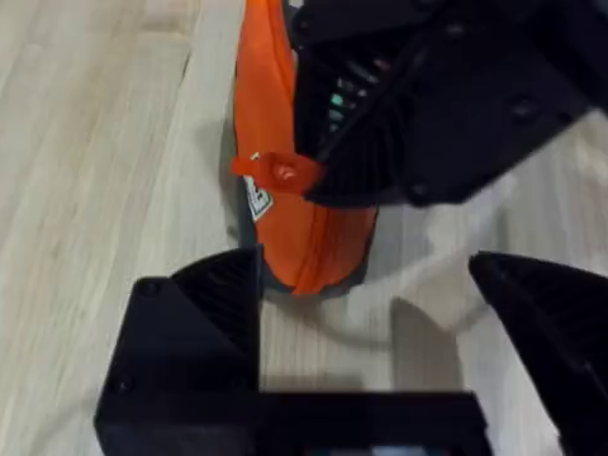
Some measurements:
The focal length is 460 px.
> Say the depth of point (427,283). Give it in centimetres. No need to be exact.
33 centimetres
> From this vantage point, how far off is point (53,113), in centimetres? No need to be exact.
36 centimetres
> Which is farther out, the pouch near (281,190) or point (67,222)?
point (67,222)
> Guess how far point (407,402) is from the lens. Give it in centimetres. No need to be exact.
11 centimetres
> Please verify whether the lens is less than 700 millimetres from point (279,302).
yes
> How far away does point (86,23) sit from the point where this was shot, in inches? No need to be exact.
15 inches
